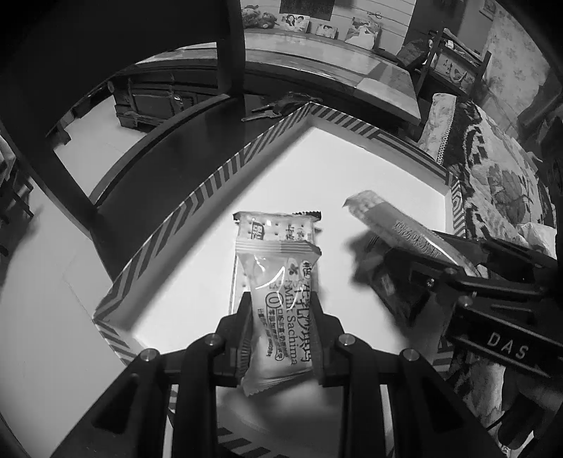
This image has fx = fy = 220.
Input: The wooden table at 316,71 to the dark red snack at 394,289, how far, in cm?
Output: 50.8
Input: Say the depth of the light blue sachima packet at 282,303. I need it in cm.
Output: 10.1
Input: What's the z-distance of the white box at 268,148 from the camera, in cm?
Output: 21.2
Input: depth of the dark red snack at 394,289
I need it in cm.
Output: 13.6
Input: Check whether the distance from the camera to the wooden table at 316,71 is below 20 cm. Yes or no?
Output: No
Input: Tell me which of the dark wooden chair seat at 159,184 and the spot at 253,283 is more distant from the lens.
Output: dark wooden chair seat at 159,184
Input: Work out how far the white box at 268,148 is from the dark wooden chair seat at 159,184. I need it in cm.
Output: 12.5
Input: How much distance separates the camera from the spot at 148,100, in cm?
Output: 70.2
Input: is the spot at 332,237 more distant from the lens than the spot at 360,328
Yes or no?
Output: Yes
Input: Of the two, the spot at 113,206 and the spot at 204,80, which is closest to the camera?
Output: spot at 113,206
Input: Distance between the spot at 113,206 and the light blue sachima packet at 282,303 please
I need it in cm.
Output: 21.7
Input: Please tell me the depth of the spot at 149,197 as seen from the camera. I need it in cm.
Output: 19.6
